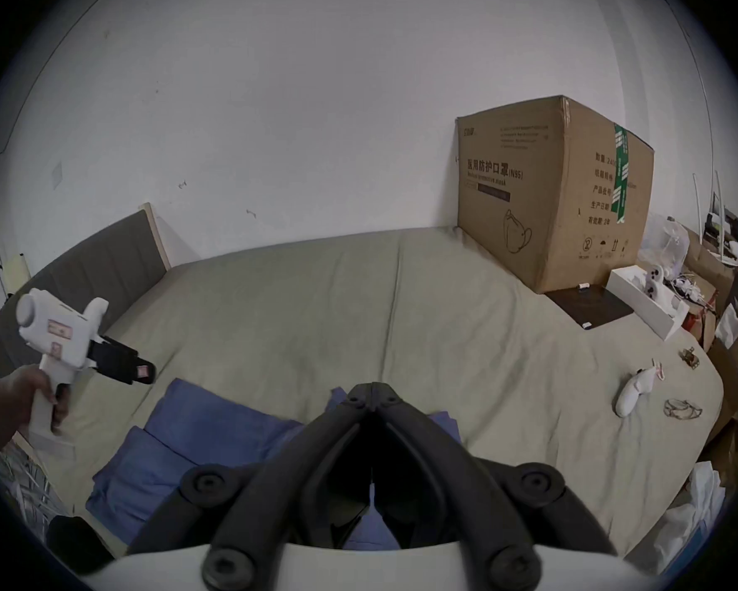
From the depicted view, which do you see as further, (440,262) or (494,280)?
(440,262)

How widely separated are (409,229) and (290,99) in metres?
0.757

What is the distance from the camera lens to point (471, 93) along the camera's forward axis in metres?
0.707

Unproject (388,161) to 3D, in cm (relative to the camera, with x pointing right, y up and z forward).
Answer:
(7.9, 54.9, 87.5)

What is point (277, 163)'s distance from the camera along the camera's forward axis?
83.7cm

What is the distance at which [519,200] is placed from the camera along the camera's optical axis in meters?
0.546

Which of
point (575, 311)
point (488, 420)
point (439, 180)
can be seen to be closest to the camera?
point (488, 420)

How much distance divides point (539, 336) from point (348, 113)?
0.977 m

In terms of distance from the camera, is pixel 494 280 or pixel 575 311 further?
pixel 494 280

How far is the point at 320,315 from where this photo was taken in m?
0.526

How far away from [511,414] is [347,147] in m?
0.993

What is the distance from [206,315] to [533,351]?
2.581 ft

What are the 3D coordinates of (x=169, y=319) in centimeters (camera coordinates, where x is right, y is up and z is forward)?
(-61.4, -7.8, 56.0)

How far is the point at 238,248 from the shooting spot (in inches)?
39.91

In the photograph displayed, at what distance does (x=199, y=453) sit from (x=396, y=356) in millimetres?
367

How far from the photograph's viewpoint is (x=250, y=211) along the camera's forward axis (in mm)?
930

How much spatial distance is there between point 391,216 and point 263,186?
0.578m

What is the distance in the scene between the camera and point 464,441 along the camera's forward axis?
25.8cm

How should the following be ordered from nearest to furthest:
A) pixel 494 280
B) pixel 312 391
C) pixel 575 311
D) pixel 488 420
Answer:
pixel 488 420 → pixel 312 391 → pixel 575 311 → pixel 494 280

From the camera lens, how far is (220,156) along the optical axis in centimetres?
78.1

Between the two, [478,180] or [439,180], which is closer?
[478,180]

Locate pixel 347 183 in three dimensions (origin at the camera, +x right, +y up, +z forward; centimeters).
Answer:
(-9.1, 46.3, 91.4)

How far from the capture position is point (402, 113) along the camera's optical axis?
766 millimetres
